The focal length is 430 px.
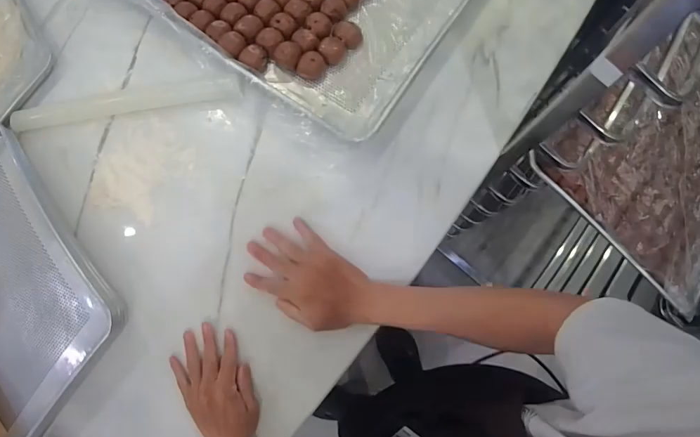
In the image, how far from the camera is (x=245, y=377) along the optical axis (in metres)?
0.518

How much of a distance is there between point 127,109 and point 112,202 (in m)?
0.140

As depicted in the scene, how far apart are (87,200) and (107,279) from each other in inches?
4.75

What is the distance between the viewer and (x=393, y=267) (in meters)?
0.544

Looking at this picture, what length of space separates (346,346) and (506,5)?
591 millimetres

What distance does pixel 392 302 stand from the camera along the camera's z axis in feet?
1.667

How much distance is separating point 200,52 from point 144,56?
0.339 feet

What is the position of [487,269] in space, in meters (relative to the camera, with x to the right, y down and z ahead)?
(0.446, 0.175, 1.376)

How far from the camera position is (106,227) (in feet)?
1.808

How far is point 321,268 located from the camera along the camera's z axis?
1.772ft

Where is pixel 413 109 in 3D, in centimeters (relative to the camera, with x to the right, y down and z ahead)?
(8.8, -15.1, 58.6)

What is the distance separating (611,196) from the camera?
22.24 inches

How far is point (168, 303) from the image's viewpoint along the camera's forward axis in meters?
0.541

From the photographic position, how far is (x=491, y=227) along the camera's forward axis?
1462mm

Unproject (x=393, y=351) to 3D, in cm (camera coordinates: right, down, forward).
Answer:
(12.7, 43.2, 134.9)

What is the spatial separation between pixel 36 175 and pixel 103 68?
8.02 inches

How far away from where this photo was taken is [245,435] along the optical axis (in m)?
0.485
